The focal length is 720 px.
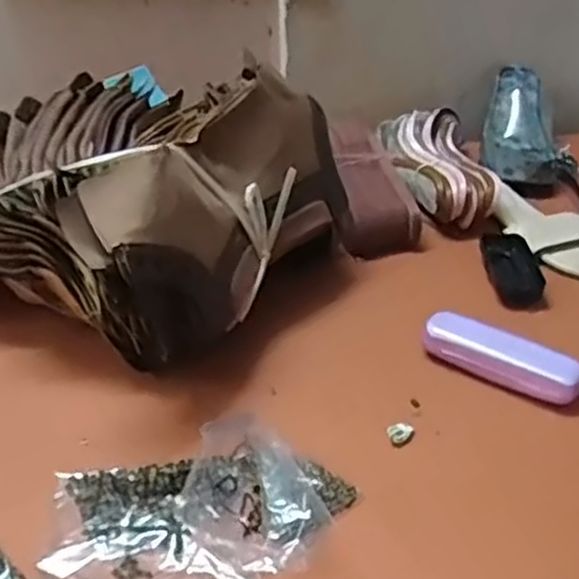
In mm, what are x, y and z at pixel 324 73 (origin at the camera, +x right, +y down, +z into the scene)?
(51, -298, 1020)

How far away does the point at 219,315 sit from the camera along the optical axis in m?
0.599

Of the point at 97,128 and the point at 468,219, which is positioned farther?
the point at 468,219

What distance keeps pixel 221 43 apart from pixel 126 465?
630 millimetres

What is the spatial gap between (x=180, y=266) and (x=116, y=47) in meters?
0.508

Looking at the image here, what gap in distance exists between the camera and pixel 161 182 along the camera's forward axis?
540 mm

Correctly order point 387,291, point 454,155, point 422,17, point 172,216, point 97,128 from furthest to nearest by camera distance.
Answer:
1. point 422,17
2. point 454,155
3. point 387,291
4. point 97,128
5. point 172,216

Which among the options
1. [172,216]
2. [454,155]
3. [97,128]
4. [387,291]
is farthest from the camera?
[454,155]

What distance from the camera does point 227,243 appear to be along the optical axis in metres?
0.605

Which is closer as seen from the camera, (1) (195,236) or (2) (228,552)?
(2) (228,552)

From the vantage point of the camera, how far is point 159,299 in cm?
55.2

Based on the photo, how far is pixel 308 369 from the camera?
2.126 feet

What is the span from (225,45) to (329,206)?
1.271ft

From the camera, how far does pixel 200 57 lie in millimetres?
983

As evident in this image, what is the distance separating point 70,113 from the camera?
27.97 inches

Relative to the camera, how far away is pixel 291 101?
0.673 meters

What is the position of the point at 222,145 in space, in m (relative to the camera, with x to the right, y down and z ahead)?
(-0.056, -0.122, 0.637)

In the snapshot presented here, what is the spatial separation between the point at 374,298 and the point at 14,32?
556mm

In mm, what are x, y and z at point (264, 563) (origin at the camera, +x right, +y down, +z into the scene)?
(-16, 180, 469)

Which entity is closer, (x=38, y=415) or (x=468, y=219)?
(x=38, y=415)

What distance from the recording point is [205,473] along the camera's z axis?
54.3cm

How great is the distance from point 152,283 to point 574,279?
440 millimetres

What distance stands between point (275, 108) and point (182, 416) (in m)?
0.282
